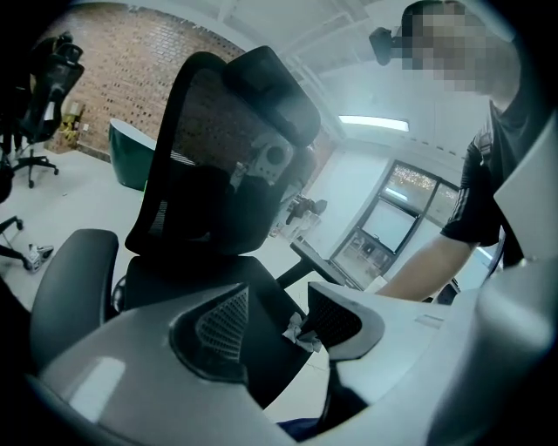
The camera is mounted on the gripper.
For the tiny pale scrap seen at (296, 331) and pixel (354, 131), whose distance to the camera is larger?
The more distant is pixel (354, 131).

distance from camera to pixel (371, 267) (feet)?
Estimated at 7.3 ft.

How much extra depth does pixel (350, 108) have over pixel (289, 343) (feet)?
My estimate is 5.2 ft.

